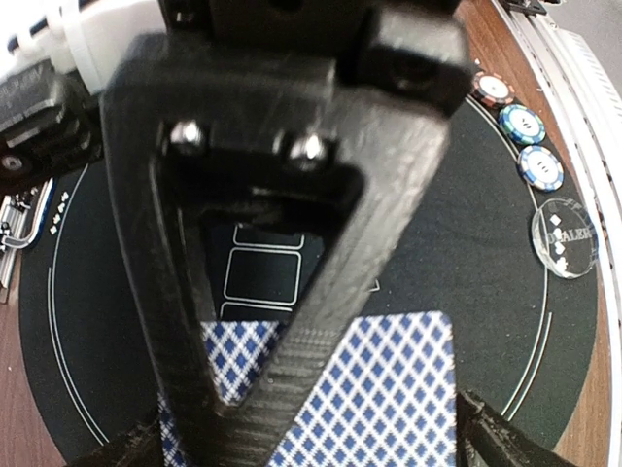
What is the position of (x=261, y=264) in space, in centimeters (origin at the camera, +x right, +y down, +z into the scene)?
(-3.6, 1.3, 20.2)

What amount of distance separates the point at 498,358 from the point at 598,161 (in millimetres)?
209

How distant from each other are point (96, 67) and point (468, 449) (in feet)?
0.491

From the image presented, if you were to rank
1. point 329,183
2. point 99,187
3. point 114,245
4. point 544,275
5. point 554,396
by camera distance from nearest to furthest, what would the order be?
point 329,183
point 554,396
point 544,275
point 114,245
point 99,187

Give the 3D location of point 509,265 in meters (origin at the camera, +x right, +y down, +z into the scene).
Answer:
(0.125, 0.014, 0.191)

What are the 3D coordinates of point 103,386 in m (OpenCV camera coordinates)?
(-0.150, 0.099, 0.178)

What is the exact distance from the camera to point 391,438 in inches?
2.39

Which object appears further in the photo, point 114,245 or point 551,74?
point 551,74

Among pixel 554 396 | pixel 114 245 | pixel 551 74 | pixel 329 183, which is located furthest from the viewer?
pixel 551 74

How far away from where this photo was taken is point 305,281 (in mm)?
196

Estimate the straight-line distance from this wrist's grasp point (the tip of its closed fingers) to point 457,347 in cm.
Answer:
11.6

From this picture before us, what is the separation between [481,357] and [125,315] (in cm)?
23.3

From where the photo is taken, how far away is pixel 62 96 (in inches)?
2.46

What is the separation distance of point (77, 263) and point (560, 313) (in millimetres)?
358

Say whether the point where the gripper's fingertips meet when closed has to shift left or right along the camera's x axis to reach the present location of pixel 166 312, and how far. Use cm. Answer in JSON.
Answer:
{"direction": "left", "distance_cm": 2.9}

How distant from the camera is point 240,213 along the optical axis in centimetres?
8.2

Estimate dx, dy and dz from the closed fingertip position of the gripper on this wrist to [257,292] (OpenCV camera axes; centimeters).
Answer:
(-3.9, -2.3, 10.3)

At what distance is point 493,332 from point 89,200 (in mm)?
320

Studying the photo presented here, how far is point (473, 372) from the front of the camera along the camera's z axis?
0.170m

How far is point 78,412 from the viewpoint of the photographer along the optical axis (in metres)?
0.171

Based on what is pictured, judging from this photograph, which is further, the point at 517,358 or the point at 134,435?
the point at 517,358

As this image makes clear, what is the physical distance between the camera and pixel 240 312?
192 millimetres

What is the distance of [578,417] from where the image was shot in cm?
15.3

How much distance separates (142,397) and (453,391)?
19.6cm

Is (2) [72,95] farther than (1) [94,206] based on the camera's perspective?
No

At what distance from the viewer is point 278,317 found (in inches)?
7.44

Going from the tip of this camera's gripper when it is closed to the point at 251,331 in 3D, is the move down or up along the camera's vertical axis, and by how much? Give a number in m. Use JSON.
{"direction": "up", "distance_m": 0.035}
